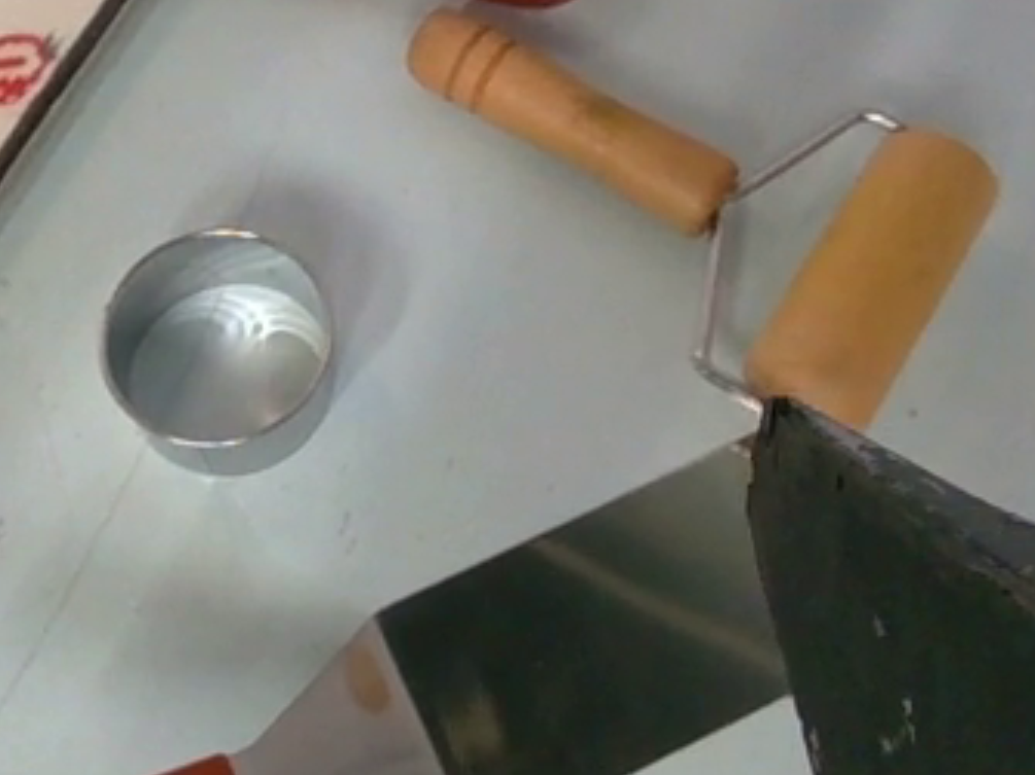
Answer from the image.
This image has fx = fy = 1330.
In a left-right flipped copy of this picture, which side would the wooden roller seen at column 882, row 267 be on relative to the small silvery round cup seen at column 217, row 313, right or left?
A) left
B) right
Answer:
A) left
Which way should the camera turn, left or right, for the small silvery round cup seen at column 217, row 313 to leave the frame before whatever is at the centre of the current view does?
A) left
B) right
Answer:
B) right
